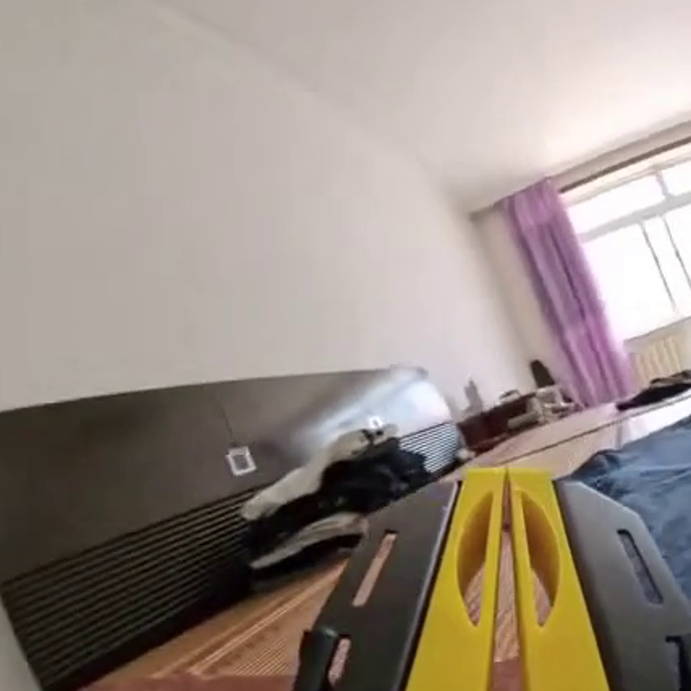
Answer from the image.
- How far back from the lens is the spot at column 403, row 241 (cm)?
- 322.3 centimeters
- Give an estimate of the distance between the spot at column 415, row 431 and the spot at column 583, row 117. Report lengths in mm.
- 3208 millimeters
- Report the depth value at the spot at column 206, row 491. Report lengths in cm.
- 125.8 centimeters
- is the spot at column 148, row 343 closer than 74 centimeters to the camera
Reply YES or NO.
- NO
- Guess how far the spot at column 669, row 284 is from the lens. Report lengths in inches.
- 145.2 inches
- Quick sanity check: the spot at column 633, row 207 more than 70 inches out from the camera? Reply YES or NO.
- YES
